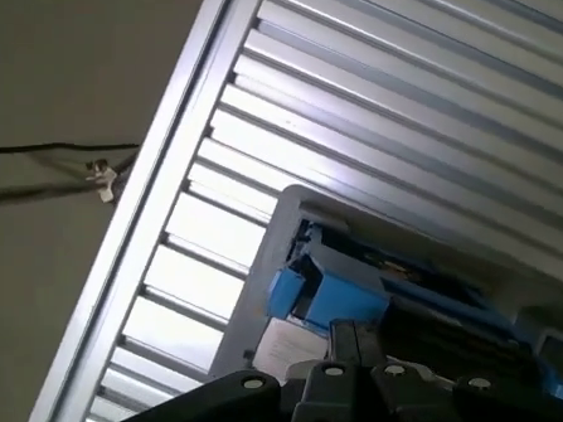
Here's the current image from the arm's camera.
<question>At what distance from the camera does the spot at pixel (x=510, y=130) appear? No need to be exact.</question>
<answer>Depth: 13 in.</answer>
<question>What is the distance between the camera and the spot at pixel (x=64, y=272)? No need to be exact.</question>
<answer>Somewhere near 46 in.</answer>
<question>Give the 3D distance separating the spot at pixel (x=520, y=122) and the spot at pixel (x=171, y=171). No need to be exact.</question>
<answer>The distance is about 9 in.</answer>
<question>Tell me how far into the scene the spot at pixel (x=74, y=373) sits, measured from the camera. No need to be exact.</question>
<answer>Maybe 14 in.</answer>
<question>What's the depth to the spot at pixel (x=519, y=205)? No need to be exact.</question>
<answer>I'd estimate 13 in.</answer>
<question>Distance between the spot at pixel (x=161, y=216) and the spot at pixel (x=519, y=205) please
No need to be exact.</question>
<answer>Approximately 9 in.</answer>
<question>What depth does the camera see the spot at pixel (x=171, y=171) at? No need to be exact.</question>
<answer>Looks like 13 in.</answer>
